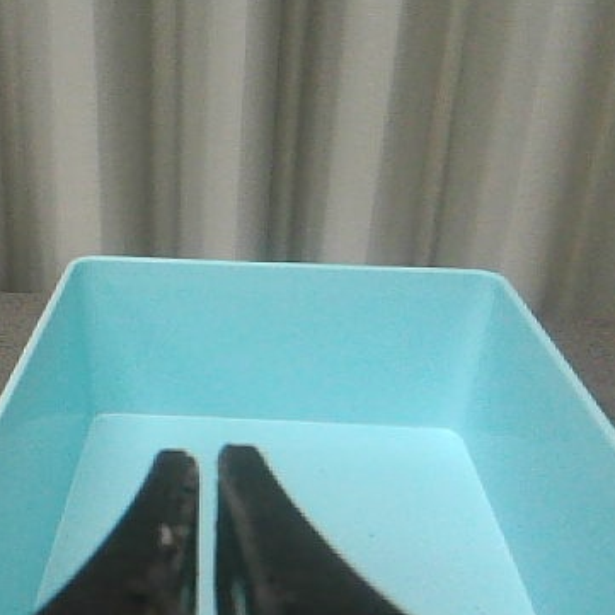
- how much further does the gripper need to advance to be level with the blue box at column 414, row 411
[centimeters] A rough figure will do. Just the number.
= 34
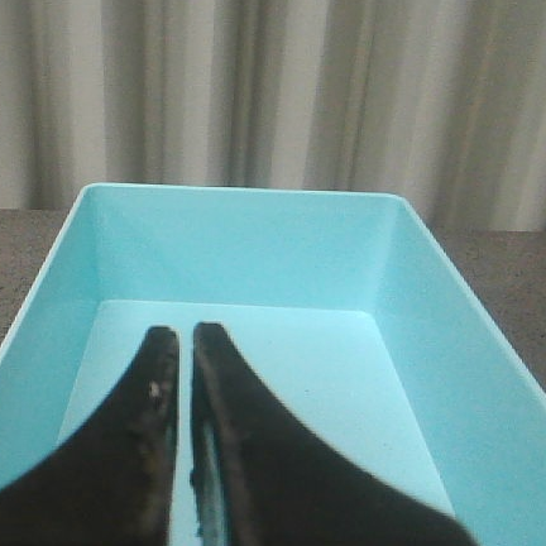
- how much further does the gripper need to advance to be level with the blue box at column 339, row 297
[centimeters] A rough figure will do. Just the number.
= 34
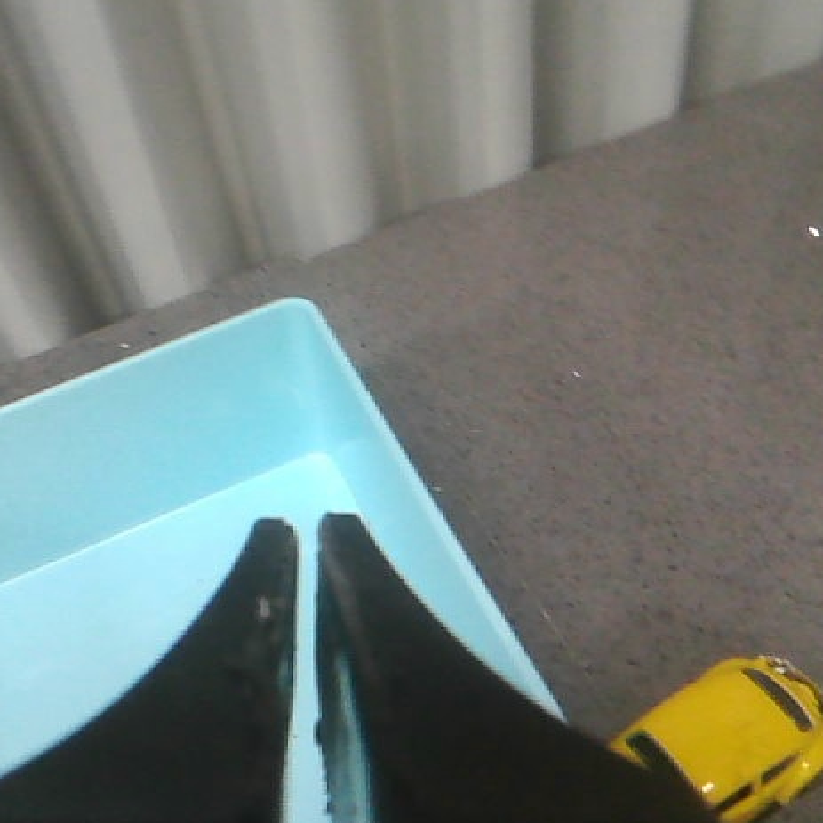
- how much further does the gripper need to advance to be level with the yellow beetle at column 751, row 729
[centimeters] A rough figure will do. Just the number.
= 14
